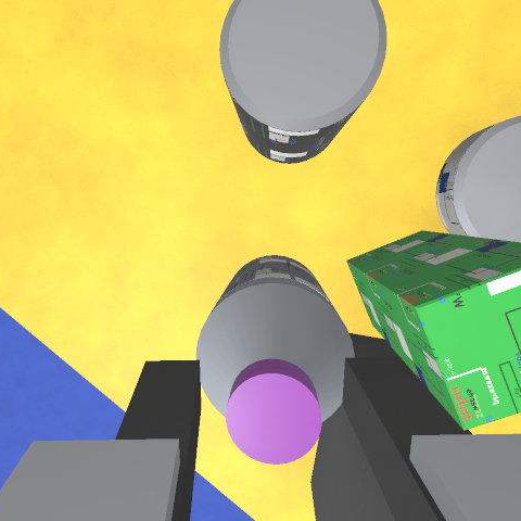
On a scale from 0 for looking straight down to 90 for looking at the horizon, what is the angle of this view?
7°
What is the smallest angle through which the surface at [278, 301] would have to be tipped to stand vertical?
32°
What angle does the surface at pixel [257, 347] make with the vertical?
32°
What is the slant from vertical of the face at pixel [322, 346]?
32°
